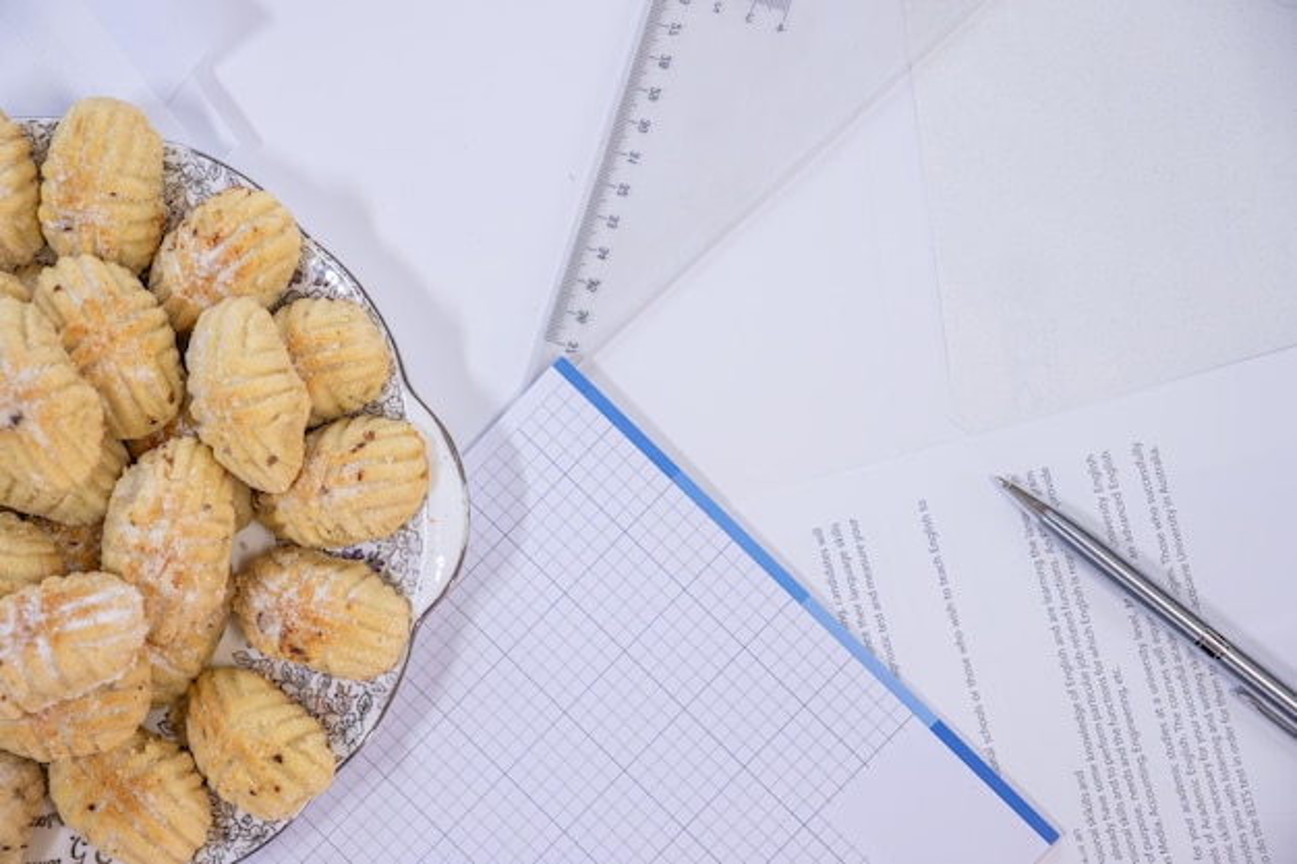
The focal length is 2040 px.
**Tell me which of the golden brown cookie at (x=173, y=535) and the graph paper notebook sits nearer to the lens. Reply in plain English.**
Depth-wise, of the golden brown cookie at (x=173, y=535) and the graph paper notebook, the nearer is the golden brown cookie.

**Would you say the silver pen lies more than 100 centimeters from where the camera is?**
No

**What depth would a depth sensor at the camera report for the spot at pixel (x=516, y=595) (cm)? Reply in plain English.**
From the lens, the spot at pixel (x=516, y=595) is about 61.8 centimeters away.

**I'd like to know the distance between the spot at pixel (x=516, y=595) and the silver pen at (x=1169, y=612). [cm] Reply in plain English.**
distance from the spot at pixel (x=516, y=595) to the silver pen at (x=1169, y=612) is roughly 19.7 centimeters

**Give me the depth of the spot at pixel (x=666, y=599). [cm] Reply in plain English.**
The camera is separated from the spot at pixel (x=666, y=599) by 62.0 centimeters.

**How far would I have to move to get from the graph paper notebook at (x=643, y=690) to the golden brown cookie at (x=173, y=535) in a straight line (cm)? Reply in plain English.**
The Euclidean distance from the graph paper notebook at (x=643, y=690) to the golden brown cookie at (x=173, y=535) measures 15.9 centimeters.

**Would the spot at pixel (x=937, y=734) be more than 30 centimeters from the camera in this shot?**
Yes

